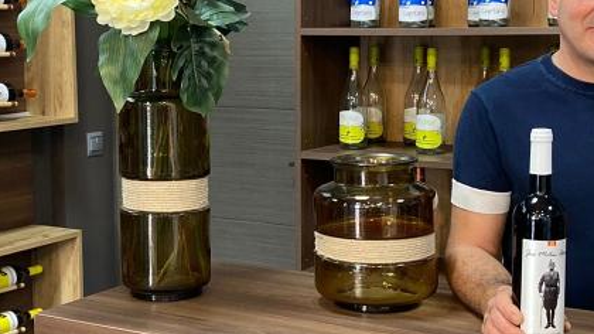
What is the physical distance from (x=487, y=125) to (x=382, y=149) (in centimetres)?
137

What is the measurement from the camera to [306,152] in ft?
10.7

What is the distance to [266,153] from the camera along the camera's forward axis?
4.12 m

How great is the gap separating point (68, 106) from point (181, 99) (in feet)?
7.34

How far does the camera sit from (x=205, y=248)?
1721 millimetres

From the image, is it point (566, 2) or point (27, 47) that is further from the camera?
point (566, 2)

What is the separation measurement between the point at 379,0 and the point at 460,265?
172 centimetres

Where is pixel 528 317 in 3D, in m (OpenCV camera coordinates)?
(0.30, 0.20, 1.39)

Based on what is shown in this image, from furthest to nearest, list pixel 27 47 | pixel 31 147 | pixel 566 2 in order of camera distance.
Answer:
1. pixel 31 147
2. pixel 566 2
3. pixel 27 47

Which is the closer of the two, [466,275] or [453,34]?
[466,275]

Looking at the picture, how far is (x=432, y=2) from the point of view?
3185 millimetres

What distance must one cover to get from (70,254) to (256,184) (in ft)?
2.60

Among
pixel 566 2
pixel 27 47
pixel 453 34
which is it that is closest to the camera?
pixel 27 47

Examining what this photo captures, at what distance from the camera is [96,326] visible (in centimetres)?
160

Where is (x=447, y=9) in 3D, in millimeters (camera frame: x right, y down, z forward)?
(474, -498, 3283)

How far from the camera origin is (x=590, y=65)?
1944 millimetres

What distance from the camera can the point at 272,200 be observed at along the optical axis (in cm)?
413

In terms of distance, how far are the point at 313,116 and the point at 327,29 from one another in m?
0.29

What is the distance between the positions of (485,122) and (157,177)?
26.2 inches

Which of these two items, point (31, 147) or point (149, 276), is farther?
point (31, 147)

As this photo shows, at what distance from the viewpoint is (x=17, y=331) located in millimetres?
3720

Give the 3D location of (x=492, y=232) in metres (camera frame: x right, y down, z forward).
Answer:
(0.35, 0.12, 1.90)

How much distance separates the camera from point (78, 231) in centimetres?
386
